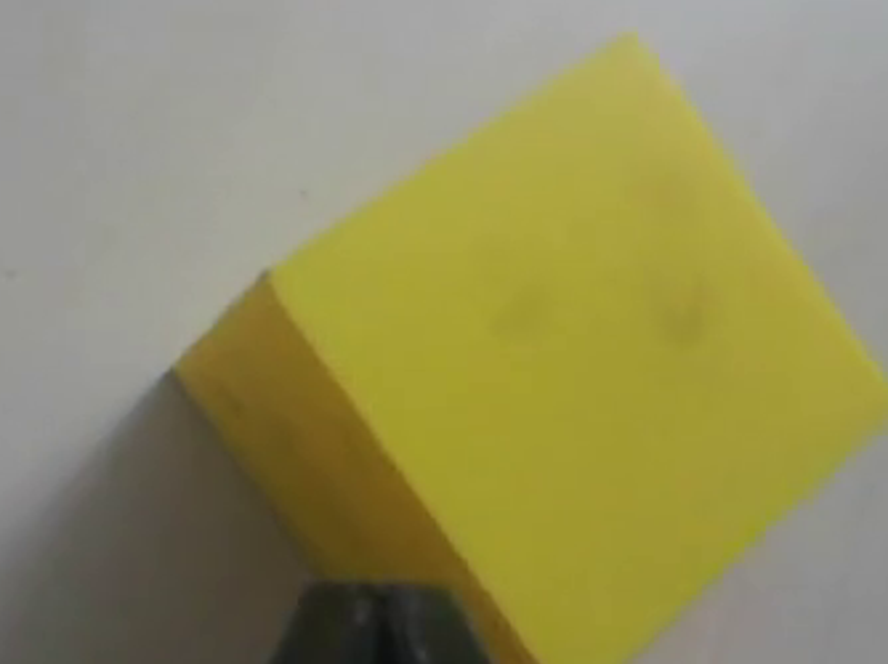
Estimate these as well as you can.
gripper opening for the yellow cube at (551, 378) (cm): 8
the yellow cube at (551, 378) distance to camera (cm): 15
